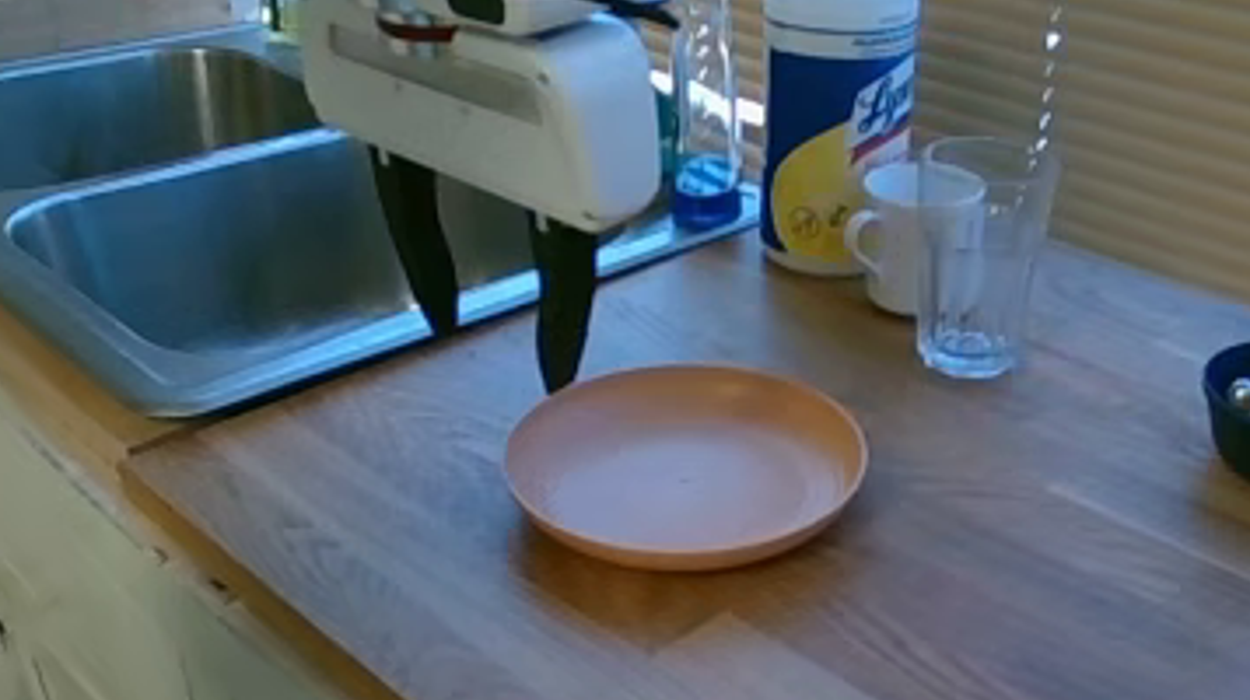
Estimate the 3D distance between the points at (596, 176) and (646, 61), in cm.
5.0
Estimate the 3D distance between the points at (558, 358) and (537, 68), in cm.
14.8
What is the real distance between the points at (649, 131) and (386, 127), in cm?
13.9
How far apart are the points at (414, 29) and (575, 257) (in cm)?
11.2
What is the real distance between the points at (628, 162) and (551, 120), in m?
0.034
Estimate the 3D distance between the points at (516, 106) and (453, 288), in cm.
15.2
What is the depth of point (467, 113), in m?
0.567
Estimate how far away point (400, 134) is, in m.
0.606
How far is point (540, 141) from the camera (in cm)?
54.4
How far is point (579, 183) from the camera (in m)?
0.538
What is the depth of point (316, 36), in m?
0.615
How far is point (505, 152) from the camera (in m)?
0.562
